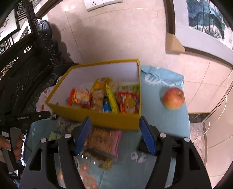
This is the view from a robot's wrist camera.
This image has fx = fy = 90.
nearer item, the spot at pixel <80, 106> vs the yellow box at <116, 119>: the yellow box at <116, 119>
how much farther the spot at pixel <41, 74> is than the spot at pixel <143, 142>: 7.1 in
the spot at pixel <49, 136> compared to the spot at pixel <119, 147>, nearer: the spot at pixel <119, 147>
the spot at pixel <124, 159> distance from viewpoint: 8.2 in
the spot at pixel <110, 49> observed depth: 16.7 in
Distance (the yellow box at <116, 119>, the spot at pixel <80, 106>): 5.0 in
